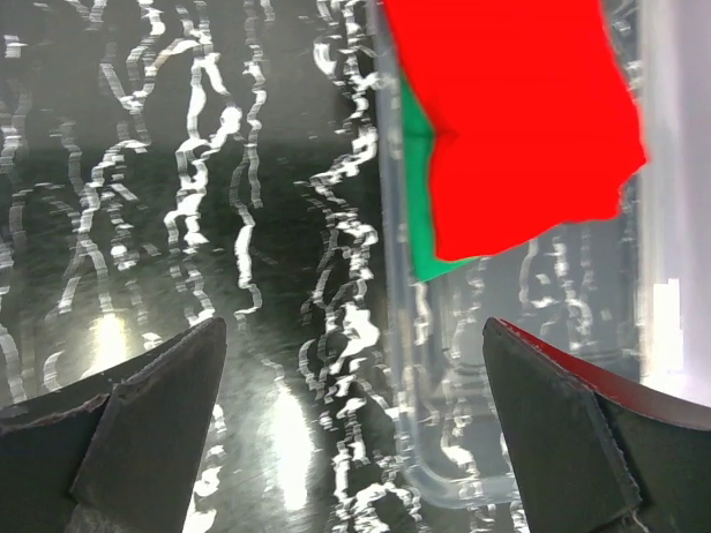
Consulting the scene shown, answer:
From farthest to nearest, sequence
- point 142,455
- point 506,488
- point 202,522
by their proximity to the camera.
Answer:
point 506,488, point 202,522, point 142,455

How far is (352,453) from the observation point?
0.37 metres

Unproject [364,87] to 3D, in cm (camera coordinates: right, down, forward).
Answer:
(0.7, -14.4, 36.4)

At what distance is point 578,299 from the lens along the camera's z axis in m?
0.40

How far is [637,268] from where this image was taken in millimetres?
405

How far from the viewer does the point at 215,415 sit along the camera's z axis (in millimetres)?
356

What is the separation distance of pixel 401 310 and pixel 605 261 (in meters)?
0.19

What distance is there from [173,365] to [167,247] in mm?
261

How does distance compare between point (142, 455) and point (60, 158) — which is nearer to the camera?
point (142, 455)

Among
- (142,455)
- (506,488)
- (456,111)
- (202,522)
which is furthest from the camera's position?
(506,488)

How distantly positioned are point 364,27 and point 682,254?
343mm

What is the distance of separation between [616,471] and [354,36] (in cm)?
36.4

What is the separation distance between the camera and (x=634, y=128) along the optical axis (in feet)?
1.20

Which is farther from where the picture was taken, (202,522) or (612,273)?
(612,273)

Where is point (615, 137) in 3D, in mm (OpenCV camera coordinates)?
(207, -102, 356)

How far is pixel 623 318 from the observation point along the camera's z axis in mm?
404

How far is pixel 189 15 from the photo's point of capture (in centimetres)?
34.3

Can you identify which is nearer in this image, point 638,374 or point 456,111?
point 456,111

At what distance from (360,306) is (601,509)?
295mm

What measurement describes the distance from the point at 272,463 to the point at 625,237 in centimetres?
36.3

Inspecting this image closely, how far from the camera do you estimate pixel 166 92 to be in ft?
1.12

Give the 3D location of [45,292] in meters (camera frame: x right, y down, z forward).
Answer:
(-0.232, 0.019, 0.335)

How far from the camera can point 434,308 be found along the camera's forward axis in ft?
1.24
